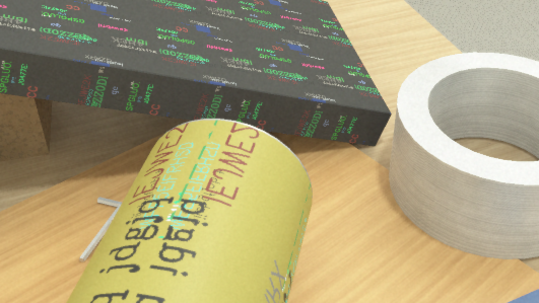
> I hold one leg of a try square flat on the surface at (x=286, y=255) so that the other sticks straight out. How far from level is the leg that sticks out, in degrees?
18°
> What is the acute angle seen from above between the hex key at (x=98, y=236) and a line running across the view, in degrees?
70°
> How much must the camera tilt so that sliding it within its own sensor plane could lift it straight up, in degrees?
41°
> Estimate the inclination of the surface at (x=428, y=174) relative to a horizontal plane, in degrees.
90°
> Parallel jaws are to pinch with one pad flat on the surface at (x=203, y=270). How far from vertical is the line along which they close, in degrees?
21°
